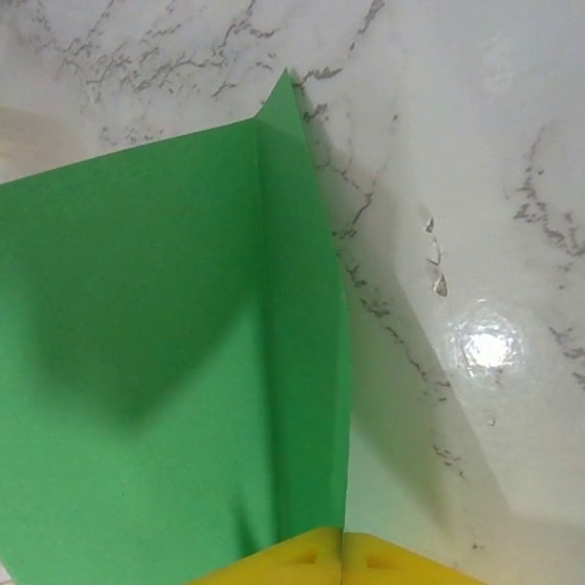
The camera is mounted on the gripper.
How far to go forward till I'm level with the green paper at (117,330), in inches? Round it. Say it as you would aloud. one inch
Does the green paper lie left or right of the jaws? left
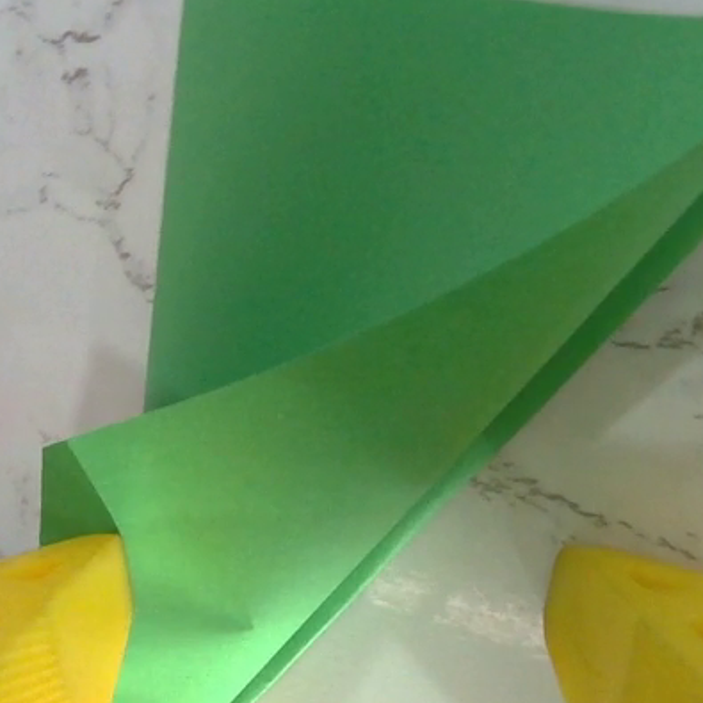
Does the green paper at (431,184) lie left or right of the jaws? right
